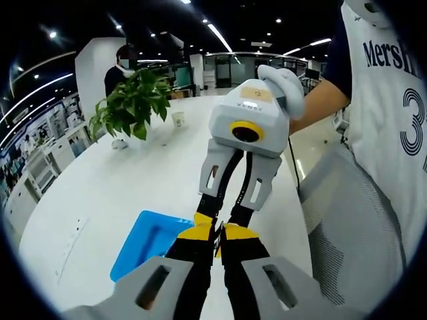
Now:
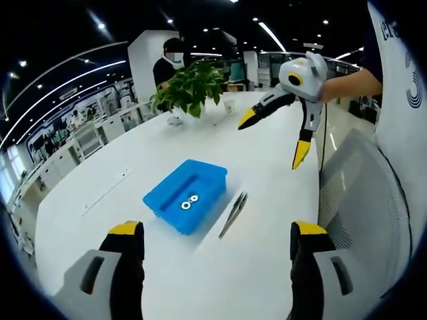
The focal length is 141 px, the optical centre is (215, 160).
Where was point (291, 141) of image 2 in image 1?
hidden
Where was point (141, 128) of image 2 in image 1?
[87, 156]
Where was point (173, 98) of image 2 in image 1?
[113, 120]
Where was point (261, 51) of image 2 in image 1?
[206, 53]
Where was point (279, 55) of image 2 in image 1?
[225, 55]
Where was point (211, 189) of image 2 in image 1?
hidden
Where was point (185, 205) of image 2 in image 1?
hidden
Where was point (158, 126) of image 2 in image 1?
[103, 152]
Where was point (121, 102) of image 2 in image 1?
[68, 121]
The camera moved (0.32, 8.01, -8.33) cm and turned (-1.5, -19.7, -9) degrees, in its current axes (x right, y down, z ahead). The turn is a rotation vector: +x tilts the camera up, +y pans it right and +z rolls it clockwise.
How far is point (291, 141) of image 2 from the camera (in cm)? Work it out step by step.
Match in image 1: hidden, so can't triangulate
Depth by eye: about 48.1 cm
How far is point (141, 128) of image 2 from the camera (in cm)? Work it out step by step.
Match in image 1: (87, 156)
Lens distortion: too large to triangulate
Depth by eye: about 91.3 cm
